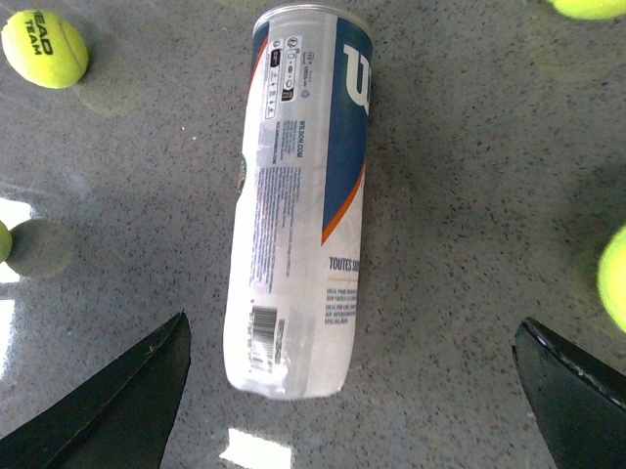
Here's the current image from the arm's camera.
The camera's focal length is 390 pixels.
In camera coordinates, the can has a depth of 19.8 cm.
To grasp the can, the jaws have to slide left.
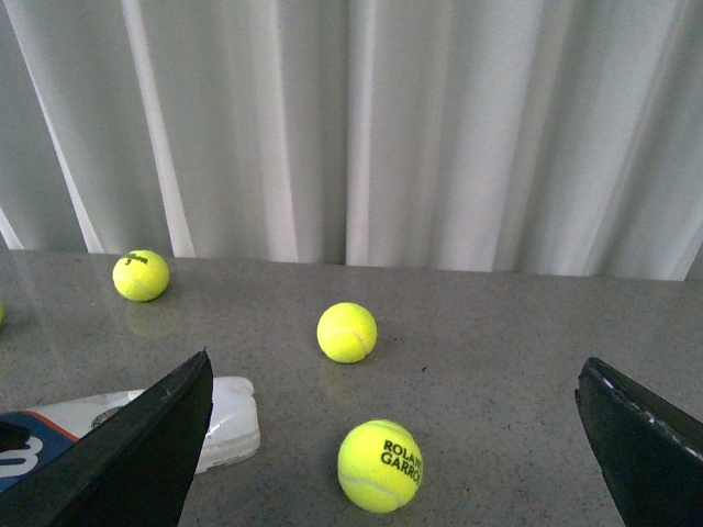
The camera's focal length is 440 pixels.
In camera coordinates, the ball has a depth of 32.4 cm.
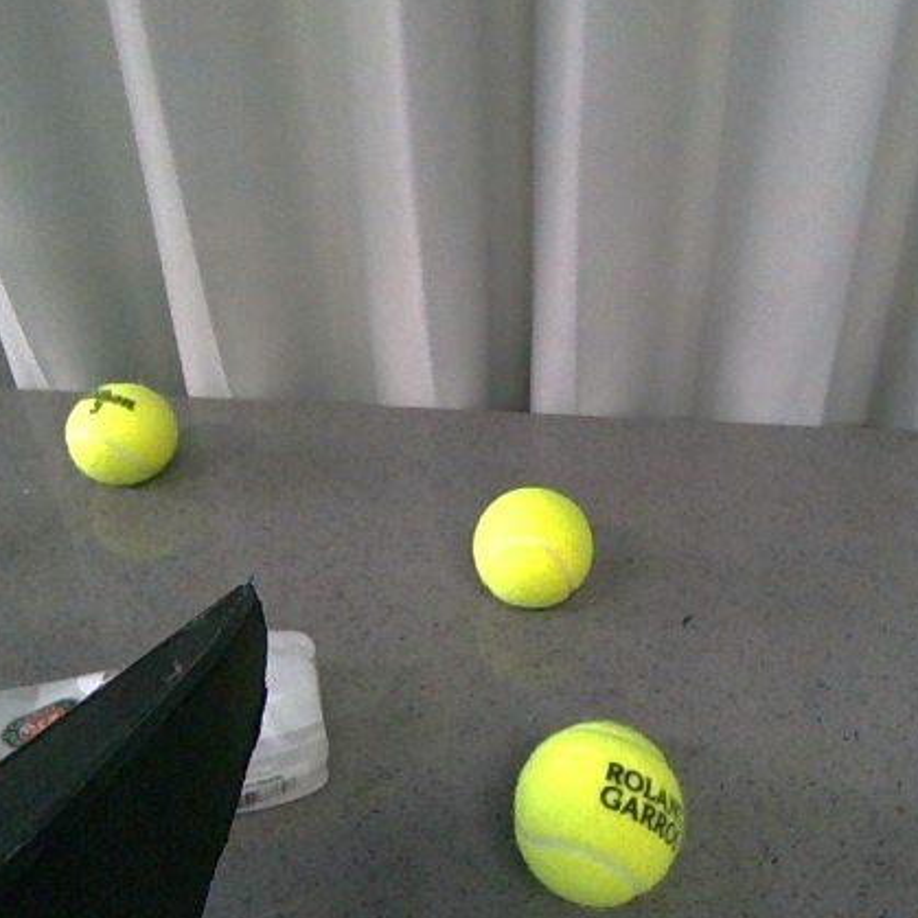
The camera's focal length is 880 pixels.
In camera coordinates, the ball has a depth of 32.3 cm.
